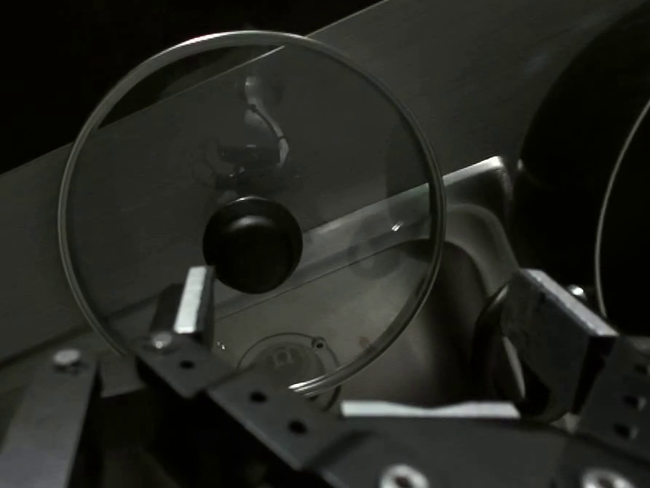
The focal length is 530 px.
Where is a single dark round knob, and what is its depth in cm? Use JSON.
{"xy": [252, 247], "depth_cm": 29.1}
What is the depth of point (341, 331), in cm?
39.0
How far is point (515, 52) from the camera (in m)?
0.33
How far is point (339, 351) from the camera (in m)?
0.39
